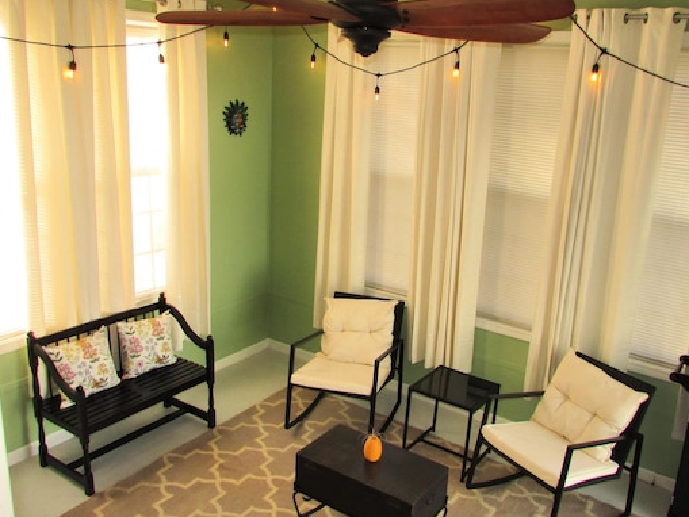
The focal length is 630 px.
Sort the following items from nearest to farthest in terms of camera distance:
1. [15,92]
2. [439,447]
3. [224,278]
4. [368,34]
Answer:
1. [368,34]
2. [15,92]
3. [439,447]
4. [224,278]

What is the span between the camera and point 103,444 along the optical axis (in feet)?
13.1

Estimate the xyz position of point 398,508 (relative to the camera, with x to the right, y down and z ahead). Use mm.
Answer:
(249, 1136, 2901)

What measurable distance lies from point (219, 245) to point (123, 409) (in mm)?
1529

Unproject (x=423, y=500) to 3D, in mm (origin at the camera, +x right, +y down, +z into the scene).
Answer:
(365, 1115, 2934)

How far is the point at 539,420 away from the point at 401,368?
1.02 metres

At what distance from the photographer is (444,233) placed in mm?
4101

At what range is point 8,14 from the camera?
3247 millimetres

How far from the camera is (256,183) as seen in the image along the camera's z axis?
498 centimetres

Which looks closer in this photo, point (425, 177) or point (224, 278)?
point (425, 177)

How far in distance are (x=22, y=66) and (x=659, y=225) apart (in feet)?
11.7

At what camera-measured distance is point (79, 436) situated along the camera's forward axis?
347 cm

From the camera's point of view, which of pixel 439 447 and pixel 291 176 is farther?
pixel 291 176

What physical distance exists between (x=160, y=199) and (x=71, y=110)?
3.04 ft

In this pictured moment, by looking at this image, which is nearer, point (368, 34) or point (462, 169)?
point (368, 34)

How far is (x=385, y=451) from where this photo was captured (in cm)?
327

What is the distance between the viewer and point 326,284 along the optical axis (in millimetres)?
4773

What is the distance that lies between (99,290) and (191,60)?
5.20 ft

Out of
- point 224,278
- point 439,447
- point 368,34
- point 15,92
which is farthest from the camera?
point 224,278

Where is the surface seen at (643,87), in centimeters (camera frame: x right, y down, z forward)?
(157, -90, 320)

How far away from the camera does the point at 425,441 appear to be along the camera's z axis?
4.13m

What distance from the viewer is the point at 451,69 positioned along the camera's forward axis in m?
3.89

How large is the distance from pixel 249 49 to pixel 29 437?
2.96 m
